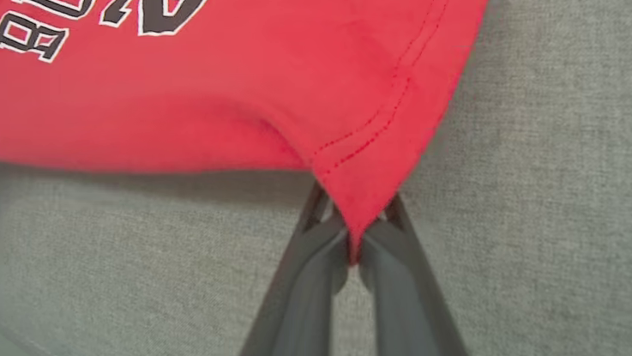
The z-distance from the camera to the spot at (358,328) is 14.5 centimeters.
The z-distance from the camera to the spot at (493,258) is 12.7 centimeters.
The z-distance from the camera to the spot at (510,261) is 12.4 centimeters.
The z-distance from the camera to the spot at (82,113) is 18.4 centimeters.
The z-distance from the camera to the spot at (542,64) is 12.8 centimeters.
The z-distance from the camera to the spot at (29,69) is 22.6 centimeters.
